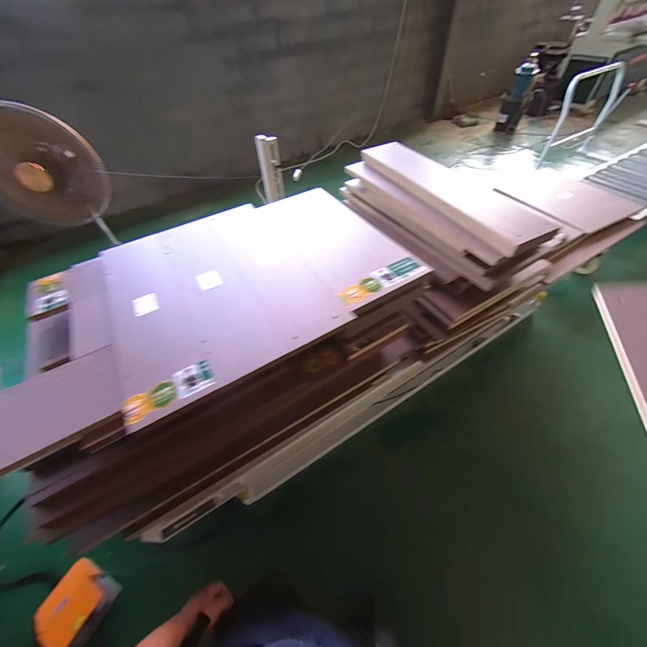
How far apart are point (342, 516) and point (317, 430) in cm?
70.1

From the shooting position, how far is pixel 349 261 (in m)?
0.74

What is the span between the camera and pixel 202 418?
60.7 centimetres

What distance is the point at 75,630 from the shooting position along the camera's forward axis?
94.3cm

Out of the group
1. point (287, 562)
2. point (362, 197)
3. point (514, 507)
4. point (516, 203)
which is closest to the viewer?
point (362, 197)

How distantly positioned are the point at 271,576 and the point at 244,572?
0.13 metres

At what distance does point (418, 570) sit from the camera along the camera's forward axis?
128.5cm

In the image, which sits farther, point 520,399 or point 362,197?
point 520,399

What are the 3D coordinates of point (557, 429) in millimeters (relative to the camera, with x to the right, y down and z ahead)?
(1081, 489, 1304)

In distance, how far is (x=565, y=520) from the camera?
44.73 inches

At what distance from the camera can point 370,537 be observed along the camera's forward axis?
1.36 meters

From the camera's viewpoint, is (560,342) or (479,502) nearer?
(479,502)

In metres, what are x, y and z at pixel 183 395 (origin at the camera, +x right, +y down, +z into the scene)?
(-0.249, 0.128, 0.504)

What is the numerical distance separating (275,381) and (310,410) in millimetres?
164

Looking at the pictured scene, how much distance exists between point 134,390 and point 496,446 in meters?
1.51

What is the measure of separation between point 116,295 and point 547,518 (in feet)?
5.66

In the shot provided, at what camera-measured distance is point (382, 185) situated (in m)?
0.99

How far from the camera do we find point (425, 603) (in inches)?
47.05

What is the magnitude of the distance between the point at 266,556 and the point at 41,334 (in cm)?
133.2

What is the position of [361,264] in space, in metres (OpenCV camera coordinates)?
(0.100, -0.155, 0.736)

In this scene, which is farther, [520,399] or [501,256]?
[520,399]

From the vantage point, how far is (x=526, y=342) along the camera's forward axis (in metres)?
1.96

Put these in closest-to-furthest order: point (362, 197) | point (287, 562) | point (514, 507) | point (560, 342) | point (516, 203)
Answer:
point (362, 197), point (514, 507), point (287, 562), point (516, 203), point (560, 342)
